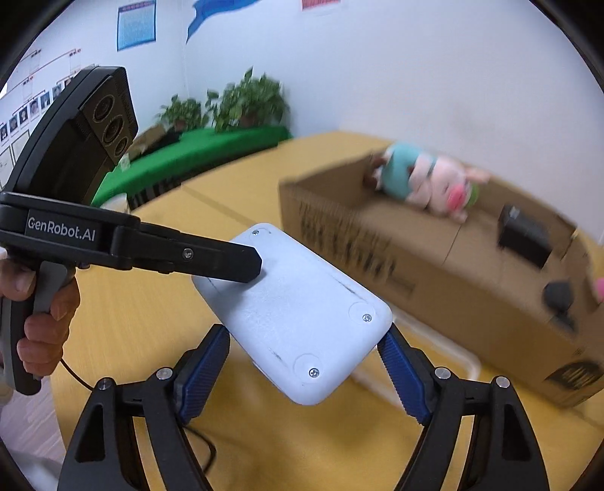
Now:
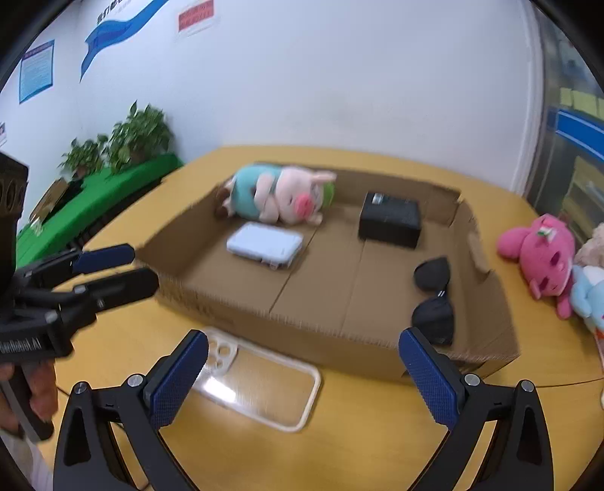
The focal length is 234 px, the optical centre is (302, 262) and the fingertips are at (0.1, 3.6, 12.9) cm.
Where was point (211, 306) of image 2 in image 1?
[397, 260]
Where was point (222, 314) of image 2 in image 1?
[406, 275]
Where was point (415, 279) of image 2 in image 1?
[544, 296]
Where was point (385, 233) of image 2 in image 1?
[522, 246]
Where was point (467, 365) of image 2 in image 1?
[596, 371]
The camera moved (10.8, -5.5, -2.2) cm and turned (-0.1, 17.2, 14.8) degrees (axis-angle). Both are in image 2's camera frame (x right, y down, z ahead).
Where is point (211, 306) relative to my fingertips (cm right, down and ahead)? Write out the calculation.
Same point in image 1: (397, 260)
Lens distortion: too large to triangulate
Estimated depth ~ 21.4 cm
Right of the camera ~ -9.0 cm
Down from the camera ~ 4.2 cm
From the fingertips = (right, down, depth) - fingertips = (-9.0, 4.2, 21.4) - (0.1, 3.6, 12.9) = (-9.1, 0.6, 8.5) cm
Between the fingers? no
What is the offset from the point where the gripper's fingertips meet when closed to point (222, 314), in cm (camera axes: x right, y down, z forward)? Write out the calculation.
Same point in image 1: (406, 275)
Lens distortion: too large to triangulate
Estimated depth ~ 21.7 cm
Right of the camera ~ -7.9 cm
Down from the camera ~ 5.1 cm
From the fingertips = (right, down, depth) - fingertips = (-7.9, 5.1, 21.7) - (0.1, 3.6, 12.9) = (-8.0, 1.5, 8.8) cm
Between the fingers? no
